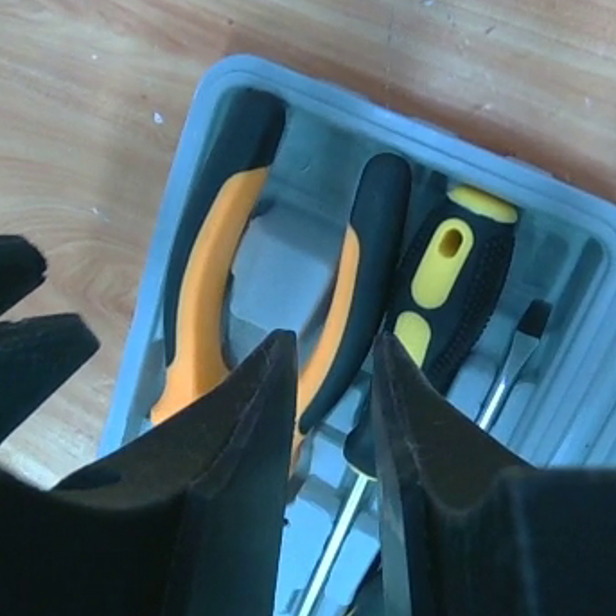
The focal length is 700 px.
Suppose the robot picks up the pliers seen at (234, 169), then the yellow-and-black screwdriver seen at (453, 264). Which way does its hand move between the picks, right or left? Right.
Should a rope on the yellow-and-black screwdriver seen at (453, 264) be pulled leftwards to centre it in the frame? Yes.
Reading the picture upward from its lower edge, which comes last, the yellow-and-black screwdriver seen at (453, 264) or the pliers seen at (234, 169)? The pliers.
